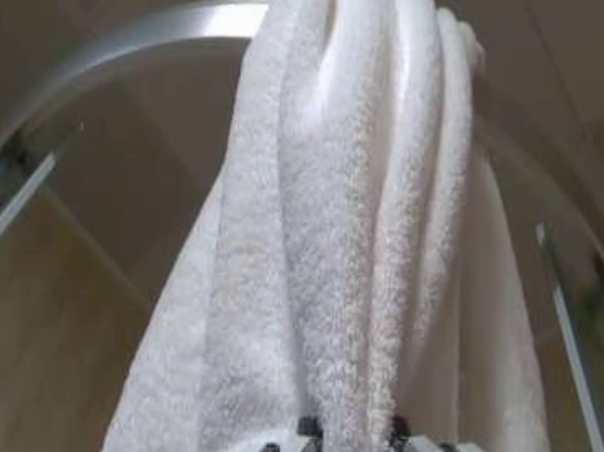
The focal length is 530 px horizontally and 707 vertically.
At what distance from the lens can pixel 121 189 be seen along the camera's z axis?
1048mm

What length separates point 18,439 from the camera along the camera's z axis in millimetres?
884

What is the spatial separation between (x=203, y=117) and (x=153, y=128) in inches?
3.91

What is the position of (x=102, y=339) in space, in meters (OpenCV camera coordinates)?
(-0.400, 0.171, 1.078)

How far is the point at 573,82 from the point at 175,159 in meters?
0.697

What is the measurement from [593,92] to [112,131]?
0.839 metres

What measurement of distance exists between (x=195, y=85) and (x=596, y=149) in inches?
27.41

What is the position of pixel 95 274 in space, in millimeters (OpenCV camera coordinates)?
(-425, 75, 1115)

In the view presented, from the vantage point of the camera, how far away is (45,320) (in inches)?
39.16

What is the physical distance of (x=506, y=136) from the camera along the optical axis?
513 millimetres

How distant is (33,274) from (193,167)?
334 mm

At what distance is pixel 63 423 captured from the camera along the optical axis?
37.56 inches

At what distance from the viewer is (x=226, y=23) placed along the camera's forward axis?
0.514 meters

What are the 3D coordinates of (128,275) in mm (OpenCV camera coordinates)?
(-368, 80, 1147)

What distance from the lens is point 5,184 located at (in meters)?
0.582

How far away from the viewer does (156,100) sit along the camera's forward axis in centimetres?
95.9

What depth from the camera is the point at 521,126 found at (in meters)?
0.516

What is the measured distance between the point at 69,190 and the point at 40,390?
297 mm
